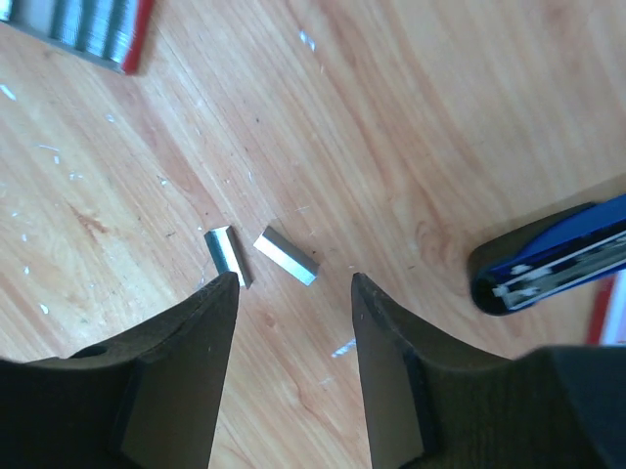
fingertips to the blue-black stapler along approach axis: 1.4 cm.
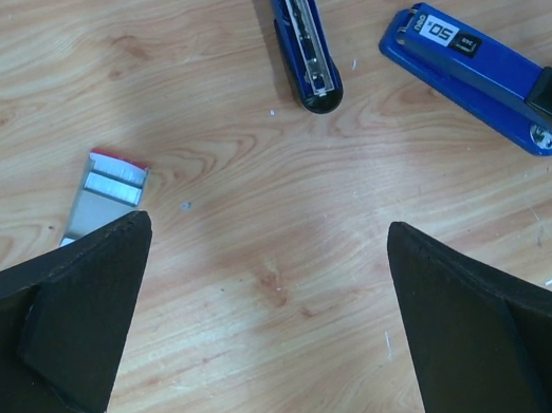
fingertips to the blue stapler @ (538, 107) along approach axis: 10.6 cm.
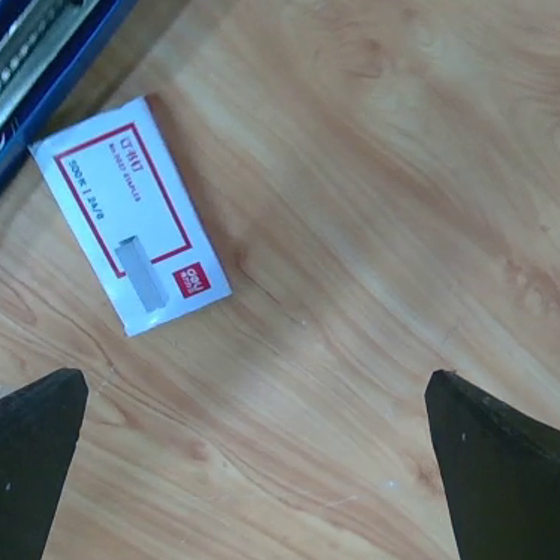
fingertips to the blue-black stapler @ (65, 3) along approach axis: 8.0 cm.
